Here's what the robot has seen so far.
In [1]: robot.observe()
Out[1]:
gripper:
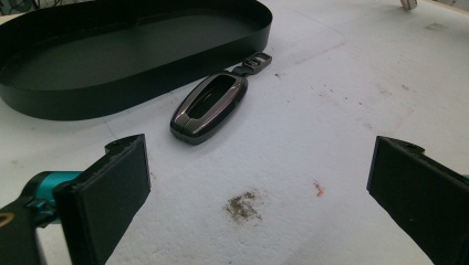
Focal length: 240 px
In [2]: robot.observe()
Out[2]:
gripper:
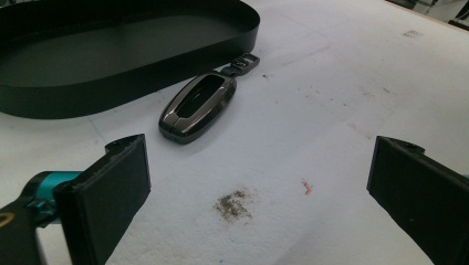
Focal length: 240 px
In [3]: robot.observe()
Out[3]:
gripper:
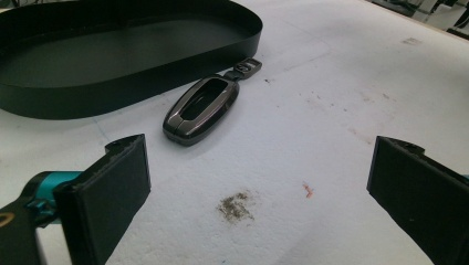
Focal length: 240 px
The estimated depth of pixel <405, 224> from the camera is 3 in.
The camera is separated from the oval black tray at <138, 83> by 8 in.
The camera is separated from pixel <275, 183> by 7 in.
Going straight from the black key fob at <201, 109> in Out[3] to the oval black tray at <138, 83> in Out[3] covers 2 in.
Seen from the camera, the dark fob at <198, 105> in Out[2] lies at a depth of 8 in.
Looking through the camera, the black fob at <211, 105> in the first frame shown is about 8 in away.
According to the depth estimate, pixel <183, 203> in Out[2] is 6 in from the camera.
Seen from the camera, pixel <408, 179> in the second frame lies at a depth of 3 in.
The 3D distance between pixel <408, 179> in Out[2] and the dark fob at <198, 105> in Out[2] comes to 6 in.
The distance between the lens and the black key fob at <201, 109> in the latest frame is 8 in.
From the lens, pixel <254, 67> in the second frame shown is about 11 in away.
